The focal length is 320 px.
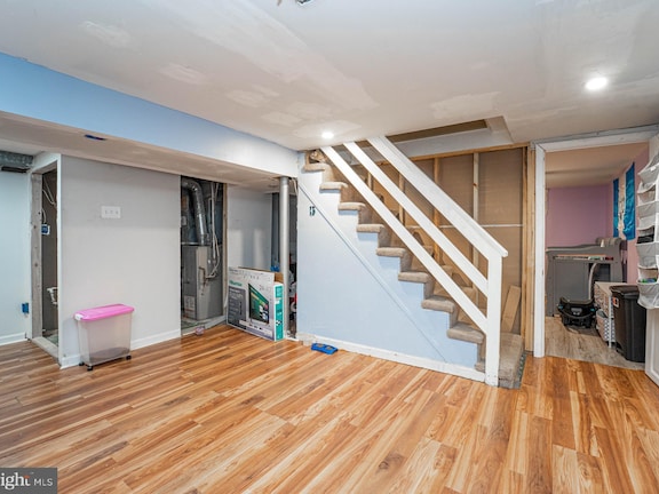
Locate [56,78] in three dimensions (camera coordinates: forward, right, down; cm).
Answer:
(220, -179, -111)

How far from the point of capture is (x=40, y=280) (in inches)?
165

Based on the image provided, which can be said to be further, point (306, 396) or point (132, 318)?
point (132, 318)

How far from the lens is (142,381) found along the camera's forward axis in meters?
3.03

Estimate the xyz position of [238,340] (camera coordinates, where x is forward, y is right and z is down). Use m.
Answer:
(4.19, -1.16, 1.20)

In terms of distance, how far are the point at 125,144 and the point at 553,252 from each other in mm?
5966

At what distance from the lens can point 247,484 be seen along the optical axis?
175 centimetres

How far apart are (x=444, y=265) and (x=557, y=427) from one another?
1.93 m

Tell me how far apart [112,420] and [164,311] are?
6.44 feet

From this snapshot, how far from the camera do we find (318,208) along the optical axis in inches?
154

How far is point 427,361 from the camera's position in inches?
125

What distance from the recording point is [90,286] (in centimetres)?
359

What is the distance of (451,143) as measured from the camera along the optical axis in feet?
12.4

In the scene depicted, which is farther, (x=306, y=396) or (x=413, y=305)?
(x=413, y=305)

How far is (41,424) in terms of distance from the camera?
2.36 meters

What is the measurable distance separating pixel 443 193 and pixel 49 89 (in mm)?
3173

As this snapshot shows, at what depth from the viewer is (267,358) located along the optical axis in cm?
354

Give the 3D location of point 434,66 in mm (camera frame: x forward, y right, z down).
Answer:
(1978, 659, -1126)

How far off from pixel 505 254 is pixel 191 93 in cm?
285

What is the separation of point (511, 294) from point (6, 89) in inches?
185

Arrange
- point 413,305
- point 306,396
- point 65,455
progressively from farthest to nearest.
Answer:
point 413,305 > point 306,396 > point 65,455

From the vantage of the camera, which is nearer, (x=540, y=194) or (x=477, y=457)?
(x=477, y=457)

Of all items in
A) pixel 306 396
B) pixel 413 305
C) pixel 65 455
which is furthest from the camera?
pixel 413 305
